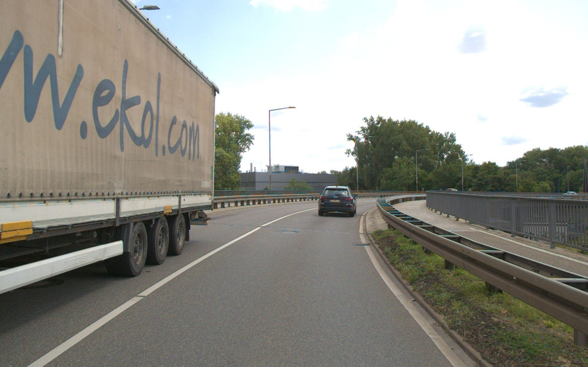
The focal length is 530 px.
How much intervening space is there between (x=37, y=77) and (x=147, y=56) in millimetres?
3578

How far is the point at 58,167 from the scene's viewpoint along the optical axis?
5631 millimetres

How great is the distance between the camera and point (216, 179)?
562 inches

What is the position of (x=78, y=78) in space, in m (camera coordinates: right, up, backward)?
(-2.51, 1.17, -6.15)

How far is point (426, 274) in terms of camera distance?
822 centimetres

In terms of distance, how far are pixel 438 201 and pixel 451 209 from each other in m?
4.05

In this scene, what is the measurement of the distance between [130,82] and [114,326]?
357 cm

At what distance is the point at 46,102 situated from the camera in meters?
5.44

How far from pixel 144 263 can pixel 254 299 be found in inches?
98.3

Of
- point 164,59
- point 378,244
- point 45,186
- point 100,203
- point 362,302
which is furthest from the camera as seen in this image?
point 378,244

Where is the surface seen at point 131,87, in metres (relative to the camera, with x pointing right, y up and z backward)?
(-2.42, 1.36, -7.84)

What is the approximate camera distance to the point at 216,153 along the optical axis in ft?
46.7

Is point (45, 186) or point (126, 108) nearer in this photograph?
point (45, 186)

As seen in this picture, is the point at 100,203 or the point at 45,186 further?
the point at 100,203

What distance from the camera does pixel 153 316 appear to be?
6.32 m

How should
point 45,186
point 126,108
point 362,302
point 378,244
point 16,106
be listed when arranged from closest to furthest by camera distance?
point 16,106, point 45,186, point 362,302, point 126,108, point 378,244

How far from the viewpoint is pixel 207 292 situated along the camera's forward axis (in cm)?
775

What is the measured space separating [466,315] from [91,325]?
423 centimetres

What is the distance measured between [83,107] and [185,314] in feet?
8.78

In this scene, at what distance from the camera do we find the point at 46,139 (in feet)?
17.6

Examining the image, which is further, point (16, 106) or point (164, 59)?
point (164, 59)

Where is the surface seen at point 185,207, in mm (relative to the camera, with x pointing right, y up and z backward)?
(-2263, -476, -10975)

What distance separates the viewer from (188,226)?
11605 mm
